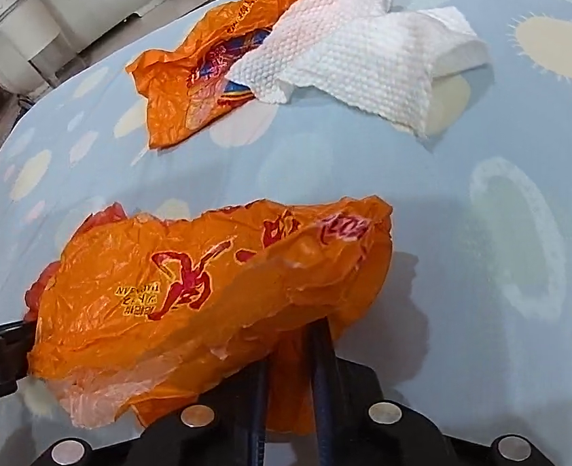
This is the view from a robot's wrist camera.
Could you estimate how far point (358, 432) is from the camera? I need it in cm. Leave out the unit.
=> 7.6
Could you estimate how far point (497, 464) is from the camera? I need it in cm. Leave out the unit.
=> 6.1
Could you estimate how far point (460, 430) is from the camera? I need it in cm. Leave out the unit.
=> 11.2
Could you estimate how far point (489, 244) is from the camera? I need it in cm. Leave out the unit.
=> 14.2
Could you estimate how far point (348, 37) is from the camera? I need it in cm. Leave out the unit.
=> 19.5
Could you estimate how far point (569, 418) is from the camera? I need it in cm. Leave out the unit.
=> 9.8
